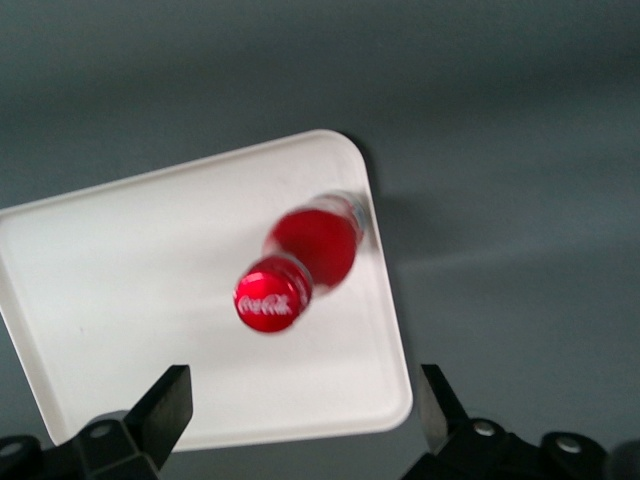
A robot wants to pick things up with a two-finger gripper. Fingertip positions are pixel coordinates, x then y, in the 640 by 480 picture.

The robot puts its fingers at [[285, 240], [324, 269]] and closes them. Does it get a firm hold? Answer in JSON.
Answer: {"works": false, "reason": "too_narrow"}

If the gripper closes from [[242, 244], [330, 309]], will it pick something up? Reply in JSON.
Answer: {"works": true}

